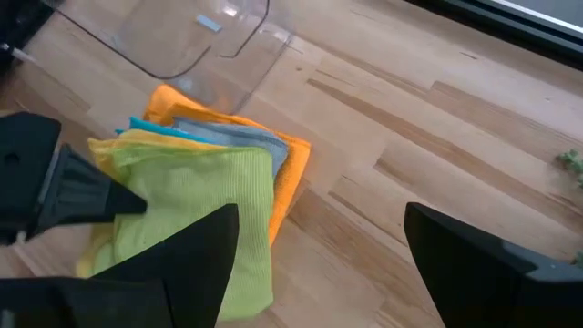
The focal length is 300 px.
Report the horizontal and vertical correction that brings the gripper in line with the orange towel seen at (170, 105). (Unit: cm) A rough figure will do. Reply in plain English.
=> In its own frame, the gripper should go toward the orange towel seen at (170, 105) by 15 cm left and 0 cm up.
